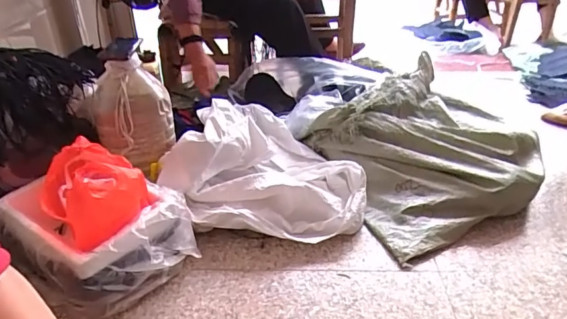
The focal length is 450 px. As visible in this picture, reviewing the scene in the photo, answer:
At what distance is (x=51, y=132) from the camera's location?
101.7cm

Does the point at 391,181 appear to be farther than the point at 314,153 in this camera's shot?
No

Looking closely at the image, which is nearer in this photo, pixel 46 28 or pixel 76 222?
pixel 76 222

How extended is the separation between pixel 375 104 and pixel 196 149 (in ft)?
1.925

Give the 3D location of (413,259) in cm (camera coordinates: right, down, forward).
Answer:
(31.5, 24.3, 108.5)

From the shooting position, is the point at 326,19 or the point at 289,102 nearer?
the point at 289,102

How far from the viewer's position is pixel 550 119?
1.671m

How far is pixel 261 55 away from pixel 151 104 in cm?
79.6

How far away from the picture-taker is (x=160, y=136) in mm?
1157

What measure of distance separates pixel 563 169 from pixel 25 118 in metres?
1.525

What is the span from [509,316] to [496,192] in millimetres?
337

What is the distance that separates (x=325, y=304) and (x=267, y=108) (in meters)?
0.691

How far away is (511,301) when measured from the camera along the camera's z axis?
3.270 ft

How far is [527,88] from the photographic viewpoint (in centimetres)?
189.6

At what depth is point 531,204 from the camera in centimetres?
126.9

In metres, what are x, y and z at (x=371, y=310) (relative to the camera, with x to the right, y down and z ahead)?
(0.193, 0.328, 0.978)

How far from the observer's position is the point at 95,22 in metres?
1.437

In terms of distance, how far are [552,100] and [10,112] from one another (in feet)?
6.185

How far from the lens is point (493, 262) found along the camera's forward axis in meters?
1.097

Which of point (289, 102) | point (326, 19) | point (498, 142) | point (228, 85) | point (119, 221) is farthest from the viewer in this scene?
point (326, 19)

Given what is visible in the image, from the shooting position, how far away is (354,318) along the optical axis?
3.147 ft

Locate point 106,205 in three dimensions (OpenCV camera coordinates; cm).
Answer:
(-37.4, 9.7, 94.8)

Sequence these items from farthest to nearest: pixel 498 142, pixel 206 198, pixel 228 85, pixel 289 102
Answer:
pixel 228 85
pixel 289 102
pixel 498 142
pixel 206 198
